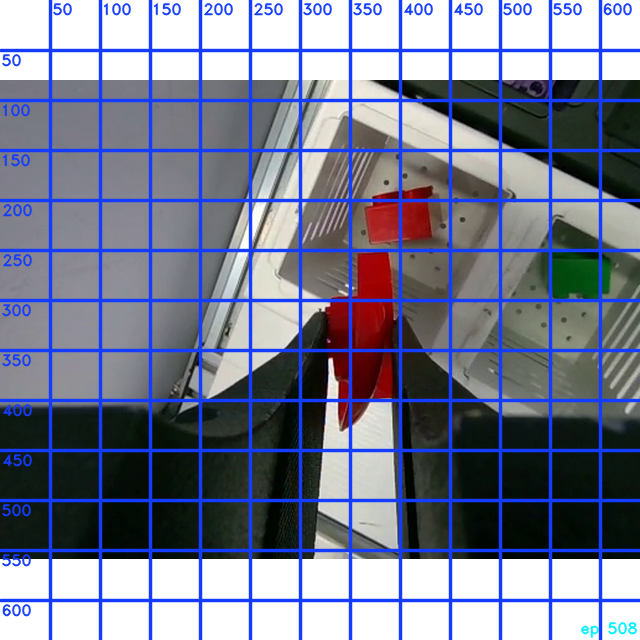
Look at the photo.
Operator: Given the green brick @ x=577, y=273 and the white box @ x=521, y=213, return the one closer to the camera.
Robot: white box
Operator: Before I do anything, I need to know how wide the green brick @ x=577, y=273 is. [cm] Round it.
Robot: 3
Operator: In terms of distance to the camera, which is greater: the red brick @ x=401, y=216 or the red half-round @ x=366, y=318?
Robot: red brick
